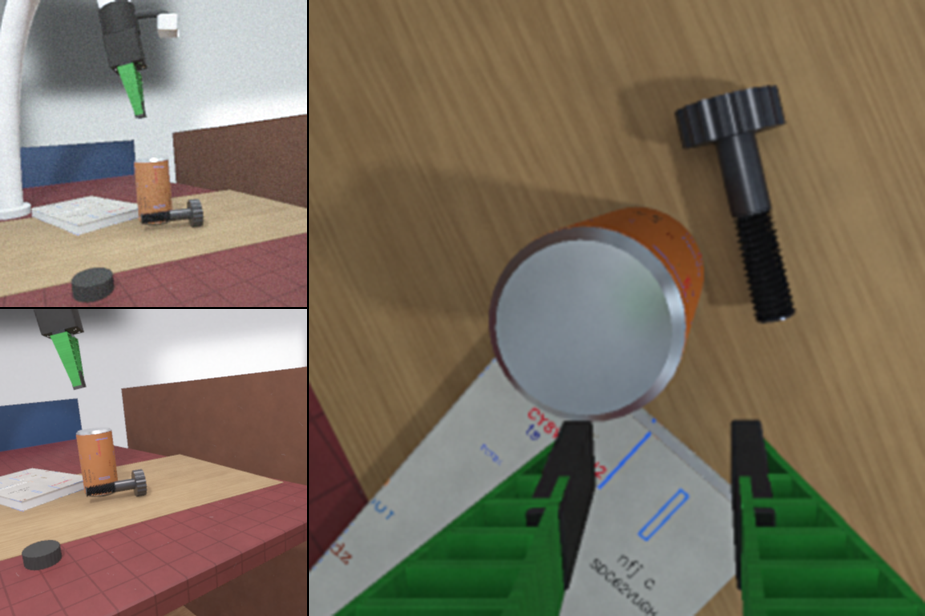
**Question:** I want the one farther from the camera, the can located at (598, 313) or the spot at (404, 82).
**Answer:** That would be the spot at (404, 82).

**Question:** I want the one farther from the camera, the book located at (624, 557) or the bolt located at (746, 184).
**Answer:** That would be the book.

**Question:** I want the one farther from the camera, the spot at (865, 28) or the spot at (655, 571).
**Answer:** That would be the spot at (655, 571).

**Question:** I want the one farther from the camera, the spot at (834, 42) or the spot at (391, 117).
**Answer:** That would be the spot at (391, 117).

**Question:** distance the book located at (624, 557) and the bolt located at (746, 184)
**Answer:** My estimate is 0.198m.

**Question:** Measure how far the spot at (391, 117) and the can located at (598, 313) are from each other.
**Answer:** roughly 0.193m

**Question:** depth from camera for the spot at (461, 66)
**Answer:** I'd estimate 0.331m.

